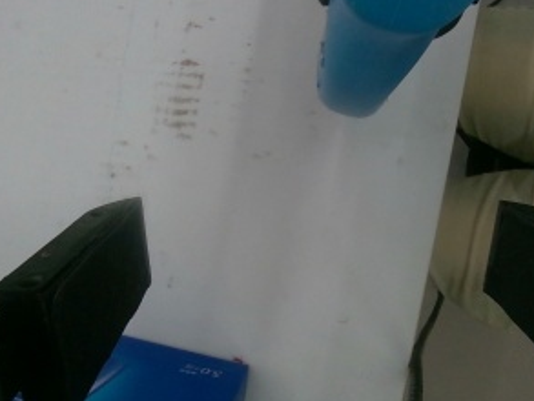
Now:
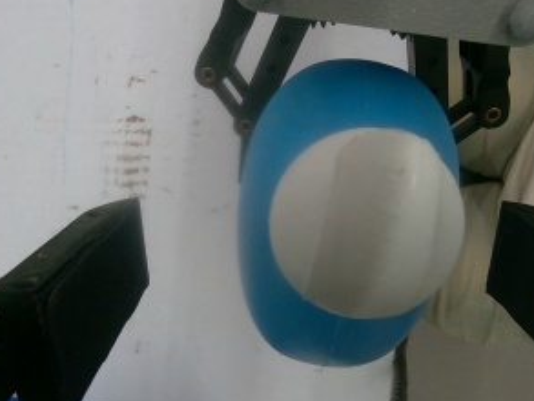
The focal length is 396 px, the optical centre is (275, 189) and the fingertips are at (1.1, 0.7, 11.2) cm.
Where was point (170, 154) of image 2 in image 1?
[219, 98]
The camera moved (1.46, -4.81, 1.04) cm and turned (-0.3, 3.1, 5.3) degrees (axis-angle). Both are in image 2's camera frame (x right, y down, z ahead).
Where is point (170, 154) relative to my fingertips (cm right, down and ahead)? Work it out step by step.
In image 1: (219, 98)
Lens distortion: small
With the camera's turn undone = (219, 98) rotated by (0.3, -3.1, -5.3) degrees = (189, 102)
Disparity in y = 102 - 154 = -52 px
Pixels from centre = 102 - 189 = -87 px
Depth = (focal length * move down - pixels from centre * move ahead) / disparity = (396 * (-4.81) - (-87) * 1.04) / (-52) = (-1904.76 - (-90.48)) / (-52) = -1814.28 / (-52) = 34.9 cm
Right of the camera = (x - centre x) * depth / focal length = (170 - 275) * 34.9 / 396 = -9.3 cm
Down from the camera = (y - centre y) * depth / focal length = (154 - 189) * 34.9 / 396 = -3.1 cm
Offset = (right, down, depth) - fingertips = (-9.3, -3.1, 34.9) - (1.1, 0.7, 11.2) = (-10.4, -3.8, 23.7) cm
Would closing now pinch that exact spot? no
